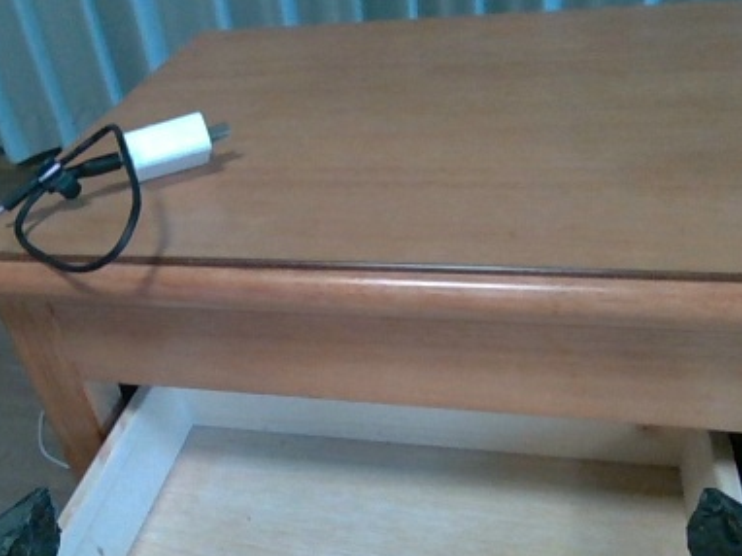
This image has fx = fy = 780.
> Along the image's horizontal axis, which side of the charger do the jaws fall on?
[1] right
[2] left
[1]
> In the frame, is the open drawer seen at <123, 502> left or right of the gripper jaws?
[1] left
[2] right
[1]
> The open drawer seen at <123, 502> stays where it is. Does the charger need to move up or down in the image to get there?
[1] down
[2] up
[1]
